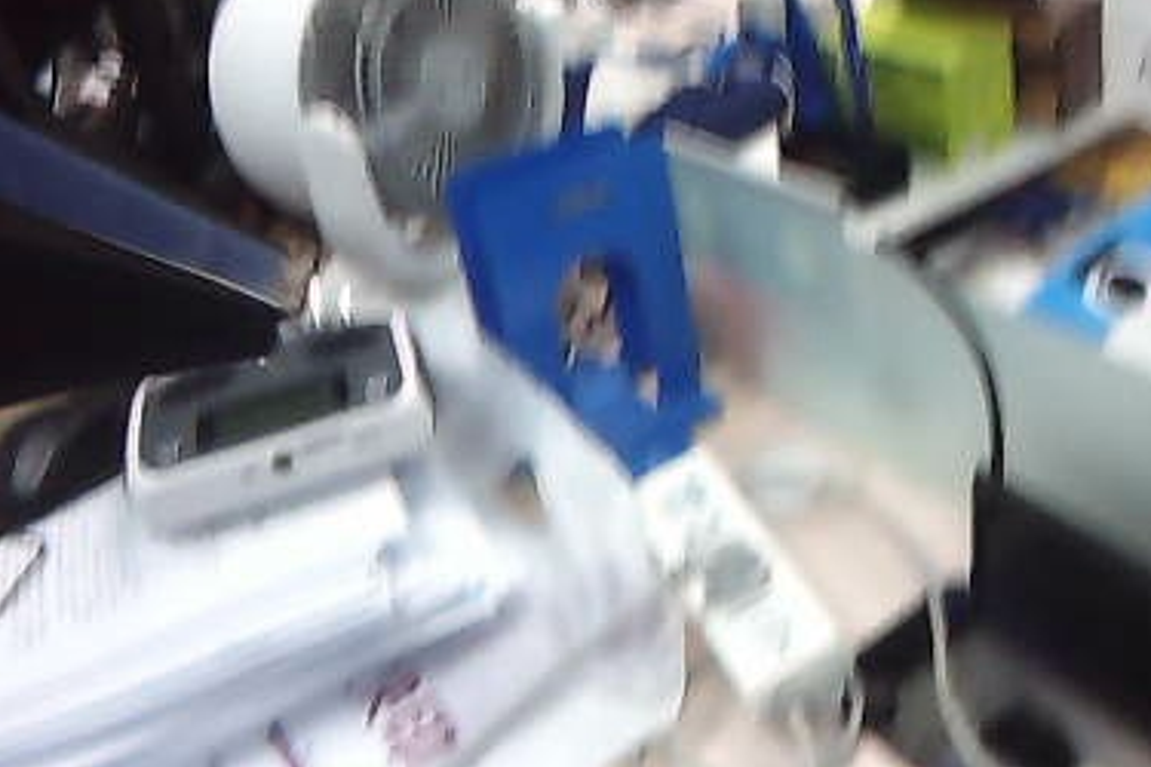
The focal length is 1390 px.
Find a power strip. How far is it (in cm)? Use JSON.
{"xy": [762, 618], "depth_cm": 72.5}
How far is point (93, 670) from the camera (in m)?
0.721
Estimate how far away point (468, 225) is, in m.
0.863
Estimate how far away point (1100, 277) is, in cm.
96.6
